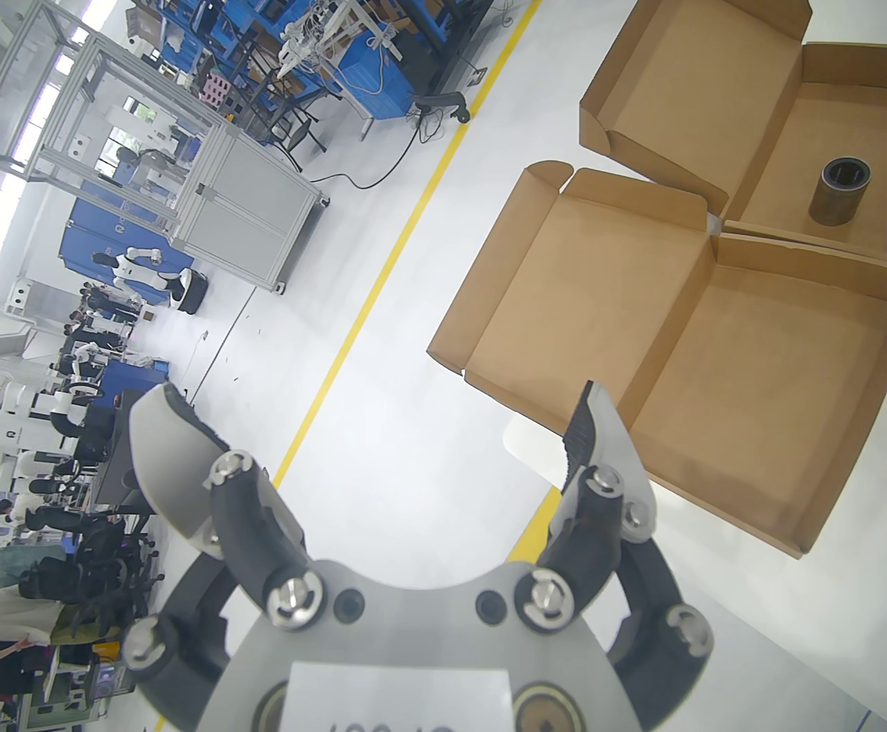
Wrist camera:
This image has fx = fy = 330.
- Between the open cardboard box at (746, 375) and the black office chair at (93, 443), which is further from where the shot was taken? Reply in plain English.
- That's the black office chair.
